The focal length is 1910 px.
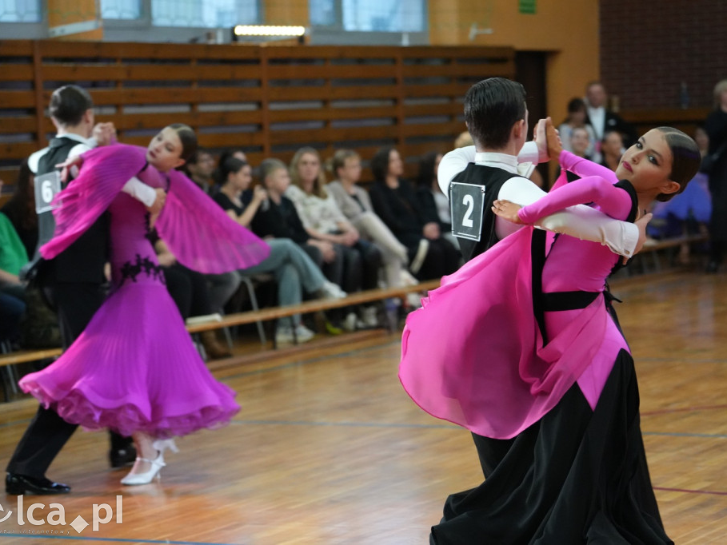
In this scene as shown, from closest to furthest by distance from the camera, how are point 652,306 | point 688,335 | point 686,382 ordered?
point 686,382
point 688,335
point 652,306

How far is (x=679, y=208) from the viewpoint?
19.3m

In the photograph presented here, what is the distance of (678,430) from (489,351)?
147 inches

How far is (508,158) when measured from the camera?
205 inches

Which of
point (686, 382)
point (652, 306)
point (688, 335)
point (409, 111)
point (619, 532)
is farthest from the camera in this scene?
point (409, 111)

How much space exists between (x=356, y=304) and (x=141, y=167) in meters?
7.28

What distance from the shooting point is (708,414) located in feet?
30.2

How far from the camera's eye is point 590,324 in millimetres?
5049

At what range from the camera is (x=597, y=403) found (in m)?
4.97

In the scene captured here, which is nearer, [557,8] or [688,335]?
[688,335]

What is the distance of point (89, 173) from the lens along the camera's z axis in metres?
7.67

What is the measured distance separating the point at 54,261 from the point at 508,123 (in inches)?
129

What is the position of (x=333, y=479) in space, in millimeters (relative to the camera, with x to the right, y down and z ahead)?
(-125, 848, 7844)

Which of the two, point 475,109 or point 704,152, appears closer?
point 475,109

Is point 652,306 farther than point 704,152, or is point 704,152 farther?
point 704,152

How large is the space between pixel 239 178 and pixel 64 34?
1.86 metres

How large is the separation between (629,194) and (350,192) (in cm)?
1068

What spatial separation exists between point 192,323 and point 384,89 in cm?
678

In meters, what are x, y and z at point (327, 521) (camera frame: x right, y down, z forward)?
(-0.13, 0.89, 6.83)

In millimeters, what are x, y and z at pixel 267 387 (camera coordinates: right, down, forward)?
(-573, 690, 11420)

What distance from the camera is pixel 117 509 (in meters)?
7.28

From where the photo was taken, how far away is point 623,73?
78.6ft

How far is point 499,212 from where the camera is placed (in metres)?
4.85
